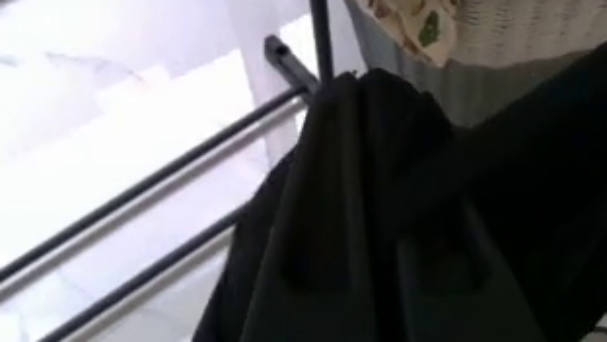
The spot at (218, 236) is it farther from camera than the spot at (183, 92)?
Nope
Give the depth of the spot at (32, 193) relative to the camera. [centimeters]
111.3
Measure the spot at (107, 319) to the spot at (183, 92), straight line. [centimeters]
43.6
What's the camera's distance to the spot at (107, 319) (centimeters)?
99.5
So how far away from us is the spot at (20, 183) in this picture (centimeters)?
112.7
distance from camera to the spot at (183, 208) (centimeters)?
108.1
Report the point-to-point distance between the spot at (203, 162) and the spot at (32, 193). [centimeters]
30.0
